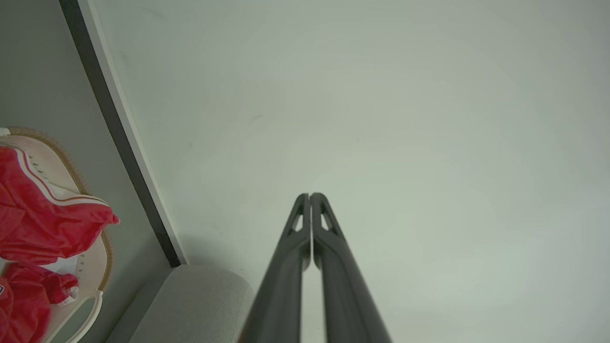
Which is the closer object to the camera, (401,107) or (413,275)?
(401,107)

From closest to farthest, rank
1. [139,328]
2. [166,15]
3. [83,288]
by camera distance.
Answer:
[83,288] → [166,15] → [139,328]

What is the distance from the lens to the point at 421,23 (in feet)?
1.451

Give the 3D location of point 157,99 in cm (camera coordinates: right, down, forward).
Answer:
(-34.6, -19.1, 53.2)

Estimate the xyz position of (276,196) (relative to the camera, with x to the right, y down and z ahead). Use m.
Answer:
(-0.086, 0.041, 0.670)

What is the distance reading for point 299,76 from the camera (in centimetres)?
50.0

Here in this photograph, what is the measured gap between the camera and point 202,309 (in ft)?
1.885

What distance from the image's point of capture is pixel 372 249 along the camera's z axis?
2.536ft

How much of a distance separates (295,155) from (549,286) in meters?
1.069

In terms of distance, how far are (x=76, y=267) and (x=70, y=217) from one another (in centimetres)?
13.3

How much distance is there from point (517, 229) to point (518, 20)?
1.933 ft

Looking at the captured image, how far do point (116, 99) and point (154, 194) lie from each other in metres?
0.266

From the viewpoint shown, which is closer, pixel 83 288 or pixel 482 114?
pixel 83 288

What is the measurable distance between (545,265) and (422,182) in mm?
598

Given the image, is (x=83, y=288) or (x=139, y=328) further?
(x=139, y=328)

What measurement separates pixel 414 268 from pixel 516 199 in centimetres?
37.6

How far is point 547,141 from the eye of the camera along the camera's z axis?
0.552m

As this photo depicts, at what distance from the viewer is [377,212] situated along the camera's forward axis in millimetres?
692

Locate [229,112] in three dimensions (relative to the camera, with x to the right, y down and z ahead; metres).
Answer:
(-0.180, -0.163, 0.544)

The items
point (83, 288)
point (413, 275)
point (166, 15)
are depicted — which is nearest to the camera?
point (83, 288)

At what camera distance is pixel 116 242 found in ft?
1.943

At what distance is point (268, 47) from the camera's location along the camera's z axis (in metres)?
0.471

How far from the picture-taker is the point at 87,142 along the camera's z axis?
1.676ft
